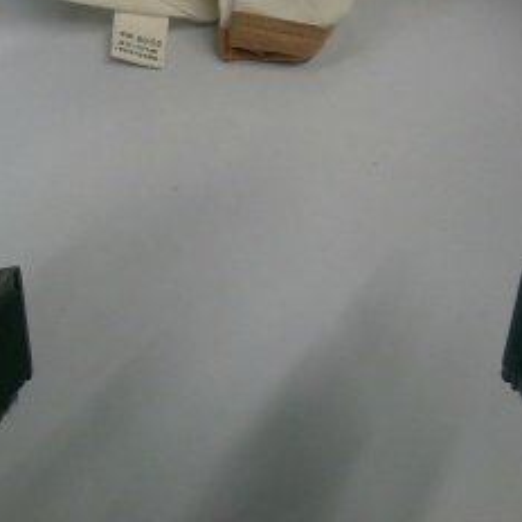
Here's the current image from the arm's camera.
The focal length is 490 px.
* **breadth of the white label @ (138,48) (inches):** 0.7
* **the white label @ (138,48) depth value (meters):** 0.180
